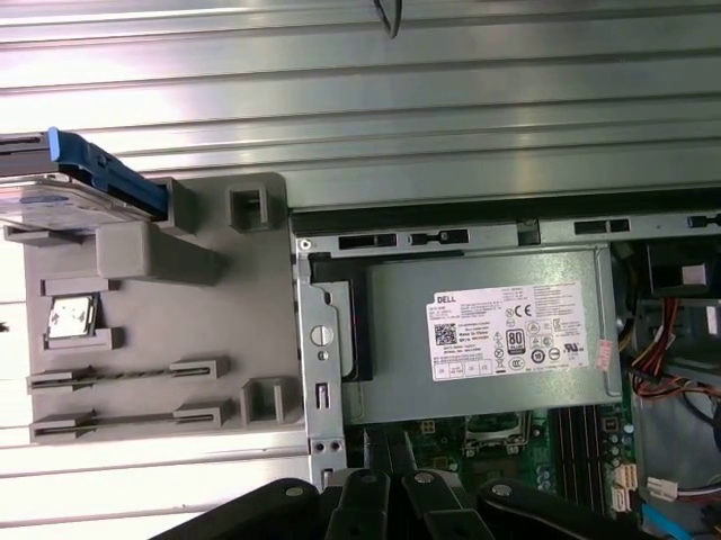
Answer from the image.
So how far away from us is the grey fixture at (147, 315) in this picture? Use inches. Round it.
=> 14
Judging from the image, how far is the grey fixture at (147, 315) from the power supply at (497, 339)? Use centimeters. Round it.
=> 28
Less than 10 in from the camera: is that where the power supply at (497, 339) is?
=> Yep.
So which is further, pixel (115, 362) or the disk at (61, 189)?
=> pixel (115, 362)
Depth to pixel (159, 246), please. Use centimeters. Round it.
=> 24
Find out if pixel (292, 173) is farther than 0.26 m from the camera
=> Yep.
